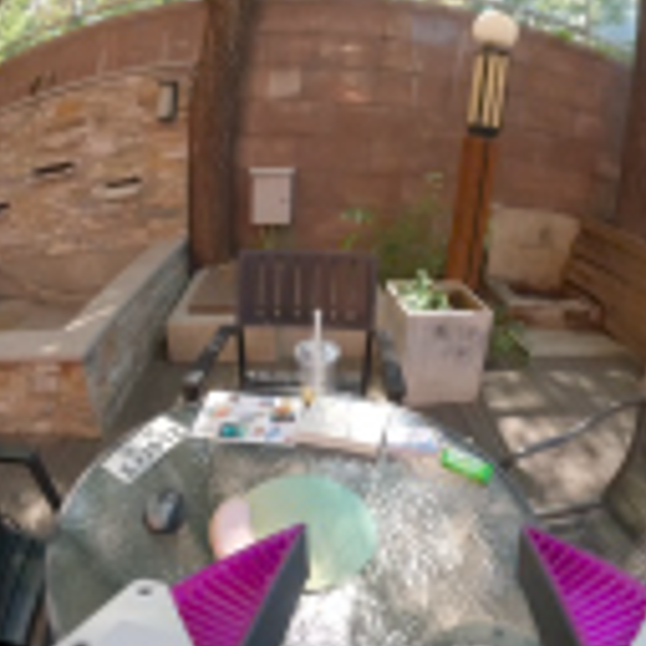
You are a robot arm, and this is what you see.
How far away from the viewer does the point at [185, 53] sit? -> 293cm.
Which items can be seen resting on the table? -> A computer mouse, a round mat, a clear cup with a straw, a bright green packet, a white card with dark markings and some printed papers are on the table.
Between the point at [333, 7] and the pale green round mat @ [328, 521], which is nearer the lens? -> The pale green round mat @ [328, 521].
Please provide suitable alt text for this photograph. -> A gripper with magenta inner surfaces reaches over a round glass table on a walled outdoor patio.
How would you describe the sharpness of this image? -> Blurry, with little fine detail.
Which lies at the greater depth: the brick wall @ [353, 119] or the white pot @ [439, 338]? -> The brick wall.
